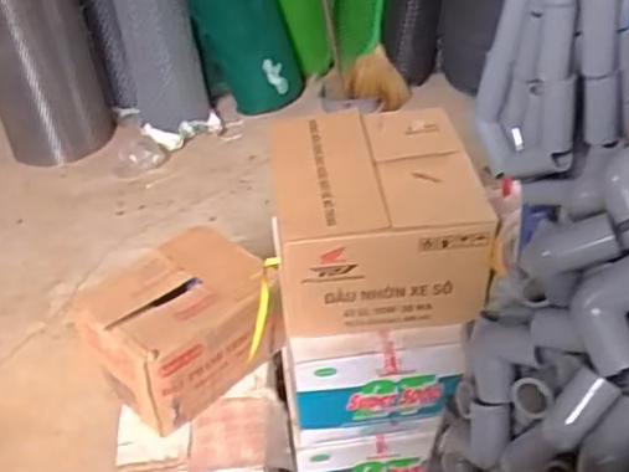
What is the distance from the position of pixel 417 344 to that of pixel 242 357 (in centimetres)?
39.2

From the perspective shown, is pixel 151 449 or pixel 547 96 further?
pixel 151 449

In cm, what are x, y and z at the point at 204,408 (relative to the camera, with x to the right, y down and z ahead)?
(-23.1, 36.0, 157.6)

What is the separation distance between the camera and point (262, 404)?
1.59 m

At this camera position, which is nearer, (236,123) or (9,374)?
(9,374)

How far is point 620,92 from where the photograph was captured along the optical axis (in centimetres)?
64.1

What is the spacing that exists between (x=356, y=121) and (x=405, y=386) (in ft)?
1.76

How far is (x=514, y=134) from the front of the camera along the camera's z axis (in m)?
0.77

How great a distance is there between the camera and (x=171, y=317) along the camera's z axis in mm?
1515

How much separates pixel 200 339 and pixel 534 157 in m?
0.91

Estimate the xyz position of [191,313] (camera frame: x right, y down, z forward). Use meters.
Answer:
(-0.250, 0.158, 1.529)

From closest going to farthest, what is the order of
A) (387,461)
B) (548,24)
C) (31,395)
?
1. (548,24)
2. (387,461)
3. (31,395)

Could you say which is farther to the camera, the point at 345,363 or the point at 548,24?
the point at 345,363

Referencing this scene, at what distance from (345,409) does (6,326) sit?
3.838ft

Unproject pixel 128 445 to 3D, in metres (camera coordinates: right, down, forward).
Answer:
(-0.376, 0.423, 1.518)

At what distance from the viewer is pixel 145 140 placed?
284.7cm

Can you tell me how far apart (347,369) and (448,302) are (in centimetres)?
22.3

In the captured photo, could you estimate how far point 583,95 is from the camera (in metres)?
0.65

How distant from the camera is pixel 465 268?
1.35 metres

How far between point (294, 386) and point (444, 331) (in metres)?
0.30

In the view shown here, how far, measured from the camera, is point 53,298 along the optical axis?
2217 millimetres

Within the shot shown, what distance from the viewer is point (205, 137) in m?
2.85

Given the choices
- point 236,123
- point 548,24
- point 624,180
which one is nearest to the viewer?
point 624,180
